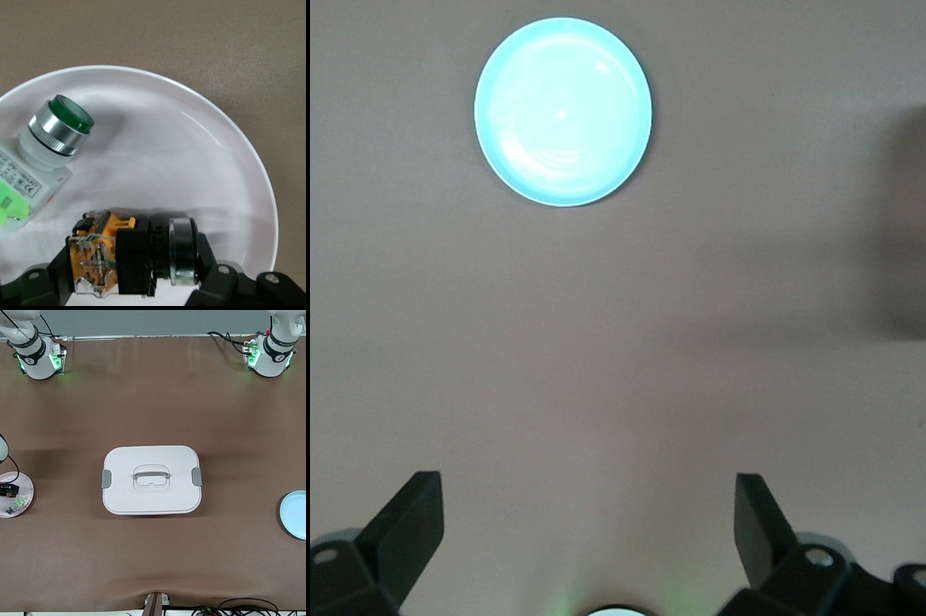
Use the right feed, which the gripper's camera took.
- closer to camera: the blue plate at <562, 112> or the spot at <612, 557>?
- The blue plate at <562, 112>
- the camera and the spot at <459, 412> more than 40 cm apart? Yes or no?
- Yes
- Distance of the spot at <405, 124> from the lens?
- 54.2 cm
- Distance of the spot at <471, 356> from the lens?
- 59.7 cm
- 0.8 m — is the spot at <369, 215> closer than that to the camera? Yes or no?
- Yes
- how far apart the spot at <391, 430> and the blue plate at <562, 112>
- 43.8 cm
